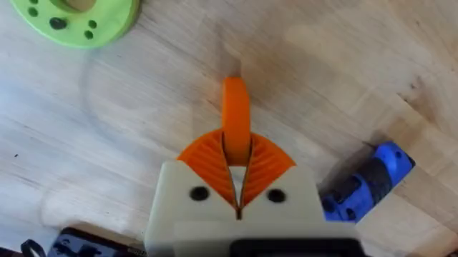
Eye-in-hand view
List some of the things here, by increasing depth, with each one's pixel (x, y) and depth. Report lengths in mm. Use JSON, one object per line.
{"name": "green plastic ring", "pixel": [106, 21], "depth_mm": 196}
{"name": "blue tool", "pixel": [349, 201], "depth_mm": 291}

